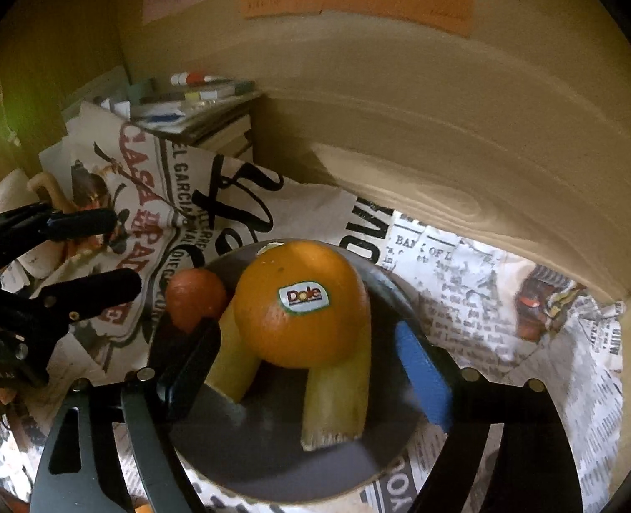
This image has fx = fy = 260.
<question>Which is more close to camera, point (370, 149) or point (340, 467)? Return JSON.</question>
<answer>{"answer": "point (340, 467)"}</answer>
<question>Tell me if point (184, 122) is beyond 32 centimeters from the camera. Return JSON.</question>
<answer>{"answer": false}</answer>
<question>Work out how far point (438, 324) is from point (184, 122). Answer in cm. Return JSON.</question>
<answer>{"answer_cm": 26.5}</answer>
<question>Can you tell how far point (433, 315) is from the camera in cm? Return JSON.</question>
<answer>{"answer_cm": 20.4}</answer>
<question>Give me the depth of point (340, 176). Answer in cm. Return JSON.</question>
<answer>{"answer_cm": 25.9}</answer>
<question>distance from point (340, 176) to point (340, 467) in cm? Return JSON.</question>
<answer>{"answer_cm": 25.3}</answer>
